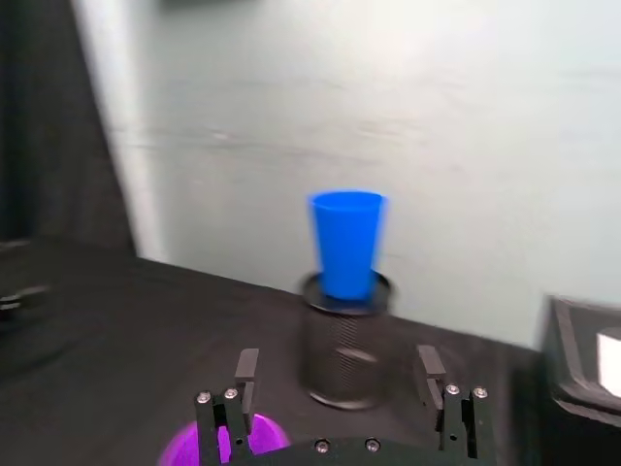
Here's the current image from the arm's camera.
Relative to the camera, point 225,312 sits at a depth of 0.49 m.
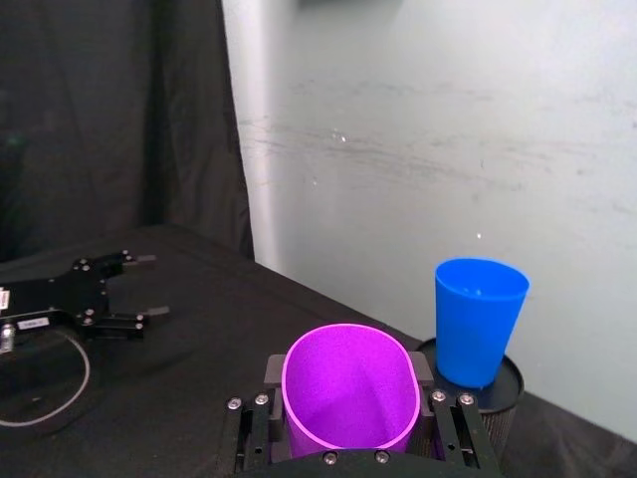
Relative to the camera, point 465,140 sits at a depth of 0.67 m.
